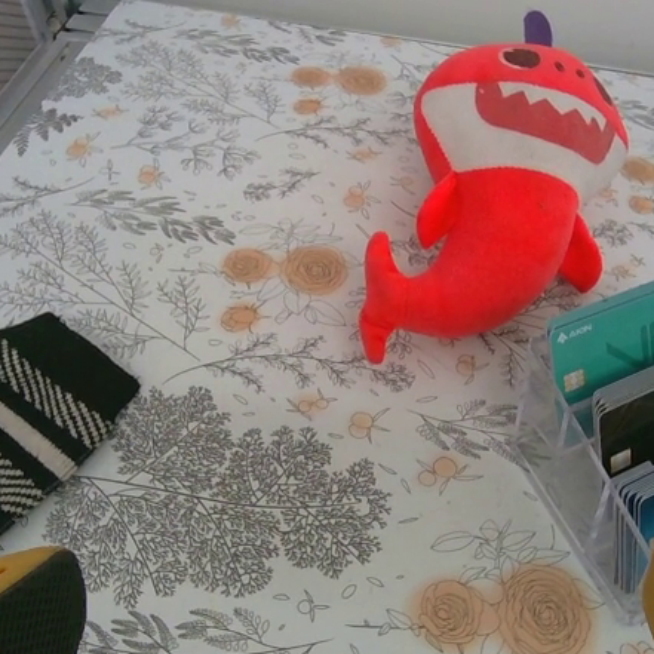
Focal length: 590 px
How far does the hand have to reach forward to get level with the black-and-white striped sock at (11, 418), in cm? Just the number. 17
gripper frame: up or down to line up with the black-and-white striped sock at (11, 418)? down
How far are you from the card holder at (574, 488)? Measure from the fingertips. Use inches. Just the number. 7
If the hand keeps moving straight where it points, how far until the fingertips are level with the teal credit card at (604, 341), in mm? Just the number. 171
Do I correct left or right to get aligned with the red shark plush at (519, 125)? right
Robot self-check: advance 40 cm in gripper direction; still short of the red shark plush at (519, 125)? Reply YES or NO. NO.
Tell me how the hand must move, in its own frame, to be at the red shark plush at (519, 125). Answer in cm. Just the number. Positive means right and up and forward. (9, 5, 26)
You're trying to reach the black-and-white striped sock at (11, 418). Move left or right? left
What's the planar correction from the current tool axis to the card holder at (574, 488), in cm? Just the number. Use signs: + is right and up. (10, -9)
